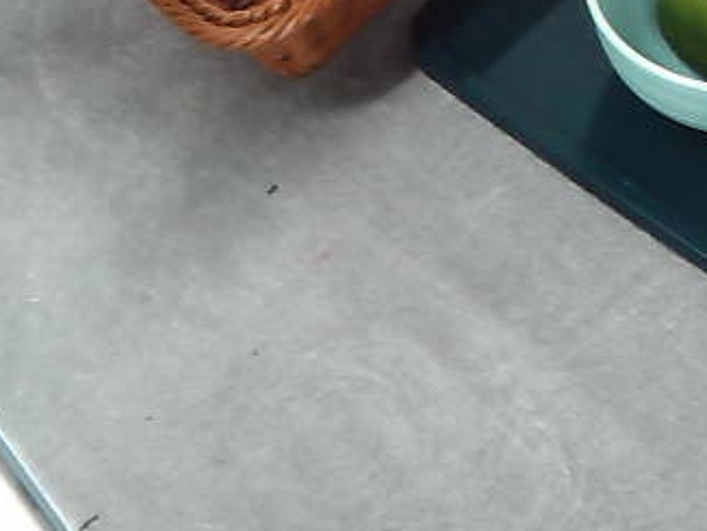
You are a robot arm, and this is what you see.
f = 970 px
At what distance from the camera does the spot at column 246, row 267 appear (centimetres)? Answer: 40.8
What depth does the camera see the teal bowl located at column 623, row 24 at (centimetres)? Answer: 38.4
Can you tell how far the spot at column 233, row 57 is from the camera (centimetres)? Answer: 46.7
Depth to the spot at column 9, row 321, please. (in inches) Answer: 16.6
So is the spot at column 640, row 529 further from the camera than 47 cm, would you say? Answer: no
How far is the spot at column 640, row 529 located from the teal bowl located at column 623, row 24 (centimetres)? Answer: 19.0
